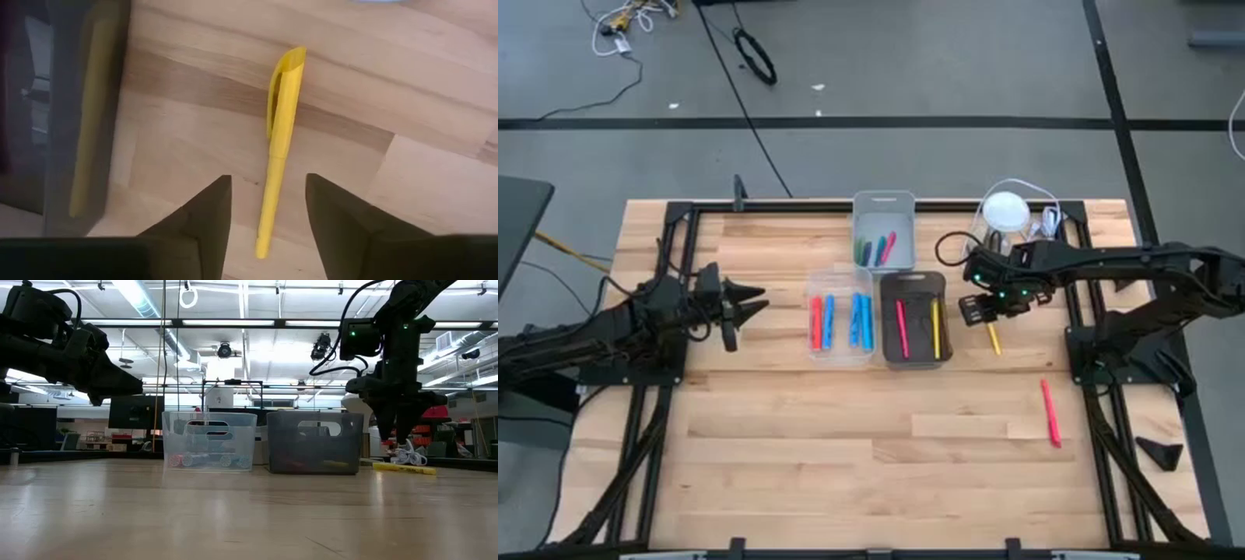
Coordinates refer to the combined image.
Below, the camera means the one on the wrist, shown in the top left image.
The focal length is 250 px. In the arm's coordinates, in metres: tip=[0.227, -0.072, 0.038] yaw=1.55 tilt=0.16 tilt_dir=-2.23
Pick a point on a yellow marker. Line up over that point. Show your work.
Yellow marker: at (280, 148)
Spot straight below the gripper: (274, 152)
Gap right in the image ≈ 0.004 m
Gap up in the image ≈ 0.003 m
Image right, in the arm's axes = (cos(yaw), sin(yaw)) = (cos(1.55), sin(1.55)) = (0.021, 1.000)
Image up, in the arm's axes = (-sin(yaw), cos(yaw)) = (-1.000, 0.021)
Move = gap right × image right + gap up × image up = 0.004 × (0.021, 1.000) + 0.003 × (-1.000, 0.021) = (-0.003, 0.004) m
Target = tip + move = (0.227, -0.072) + (-0.003, 0.004) = (0.224, -0.068) m
Distance to move = √((-0.003)² + 0.004²) = 0.005 m
Lined up to begin with (within 0.02 m)? 0.005 < 0.02, so yes
